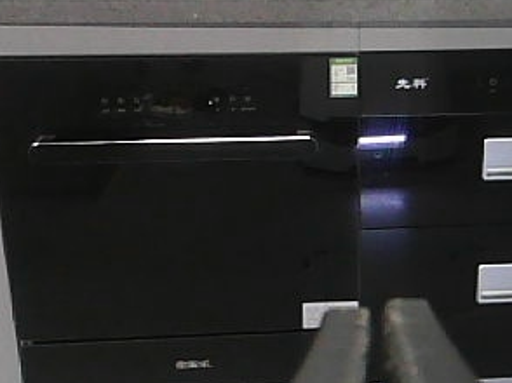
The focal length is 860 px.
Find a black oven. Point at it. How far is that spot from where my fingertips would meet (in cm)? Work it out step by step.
Where the fingertips would meet: at (372, 360), depth ≈ 12.0 cm
Black oven: at (178, 197), depth ≈ 144.2 cm
Forward = object depth − fingertip depth = 144.2 − 12.0 = 132.2 cm
Right of the fingertips ≈ -32.2 cm
Down from the fingertips ≈ 5.9 cm
Straight-line distance = √(forward² + right² + down²) = √(132.2² + (-32.2)² + 5.9²) = 136.2 cm
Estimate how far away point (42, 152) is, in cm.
138.5
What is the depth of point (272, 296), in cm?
152.3
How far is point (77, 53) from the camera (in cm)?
135.3
